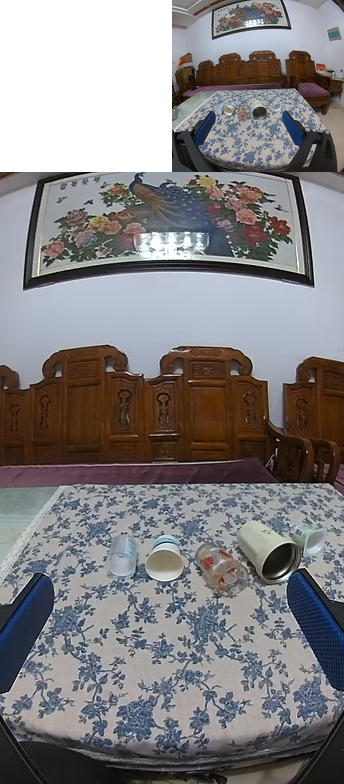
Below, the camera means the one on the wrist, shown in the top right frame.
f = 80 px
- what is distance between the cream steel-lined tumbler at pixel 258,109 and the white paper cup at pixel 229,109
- About 20.0 cm.
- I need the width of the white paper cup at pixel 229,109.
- About 6.8 cm.
